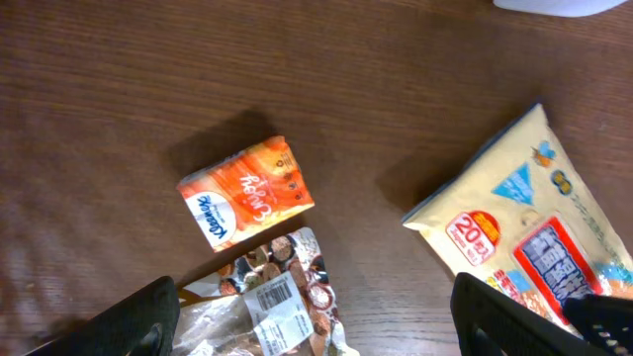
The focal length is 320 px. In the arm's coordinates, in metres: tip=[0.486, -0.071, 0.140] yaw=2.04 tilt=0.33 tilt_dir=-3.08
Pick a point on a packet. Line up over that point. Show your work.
Packet: pixel (244, 193)
Spot straight below the gripper: (291, 202)
Error right in the picture: about -0.029 m
Error up in the picture: about 0.007 m
Picture right, in the arm's axes = (cos(yaw), sin(yaw)) = (cos(2.04), sin(2.04)) = (-0.452, 0.892)
Picture up, in the arm's axes = (-sin(yaw), cos(yaw)) = (-0.892, -0.452)
Move = error right * picture right + error up * picture up = -0.029 * (-0.452, 0.892) + 0.007 * (-0.892, -0.452) = (0.007, -0.029) m
Target = tip + move = (0.486, -0.071) + (0.007, -0.029) = (0.493, -0.100) m
Distance to move = sqrt(0.007^2 + (-0.029)^2) = 0.030 m
Already lined up (within 0.02 m)? 0.030 >= 0.02, so no
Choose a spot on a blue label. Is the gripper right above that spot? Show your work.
Blue label: pixel (512, 189)
Spot straight below the gripper: (291, 202)
Error right in the picture: about 0.160 m
Error up in the picture: about 0.006 m
Picture right, in the arm's axes = (cos(yaw), sin(yaw)) = (cos(2.04), sin(2.04)) = (-0.452, 0.892)
Picture up, in the arm's axes = (-sin(yaw), cos(yaw)) = (-0.892, -0.452)
Move = error right * picture right + error up * picture up = 0.160 * (-0.452, 0.892) + 0.006 * (-0.892, -0.452) = (-0.078, 0.140) m
Target = tip + move = (0.486, -0.071) + (-0.078, 0.140) = (0.408, 0.069) m
Distance to move = sqrt((-0.078)^2 + 0.140^2) = 0.160 m
Lined up (within 0.02 m)? 0.160 >= 0.02, so no
